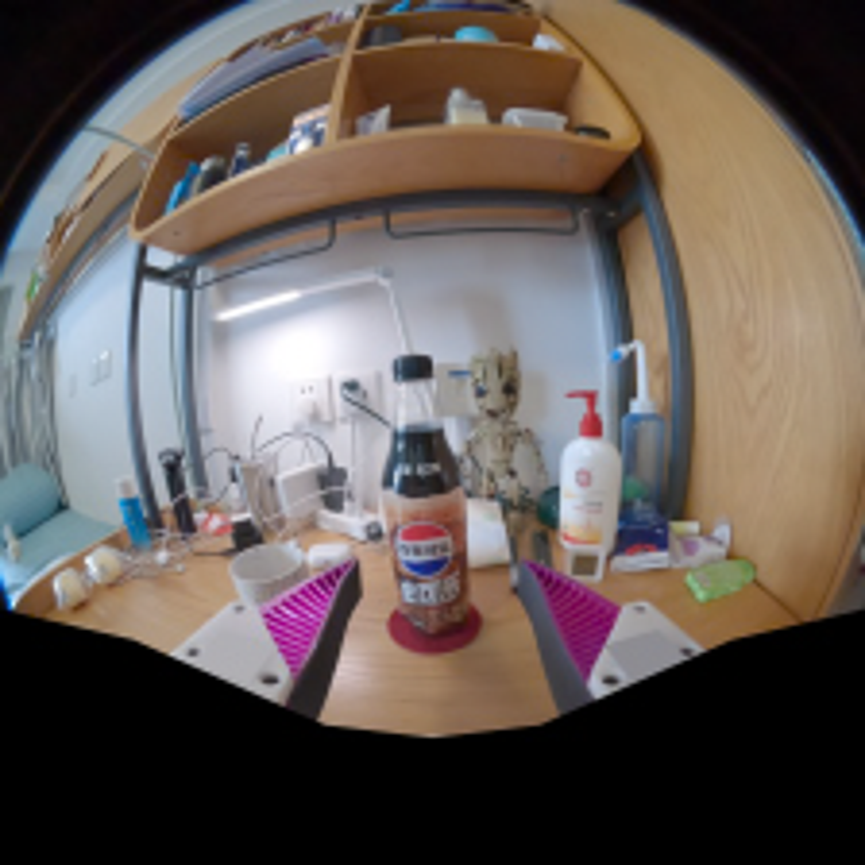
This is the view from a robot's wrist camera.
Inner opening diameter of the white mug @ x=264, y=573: 7.6 centimeters
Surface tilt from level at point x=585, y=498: 88 degrees
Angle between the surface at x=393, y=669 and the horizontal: 0 degrees
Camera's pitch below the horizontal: 10 degrees
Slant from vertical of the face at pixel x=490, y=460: 6 degrees
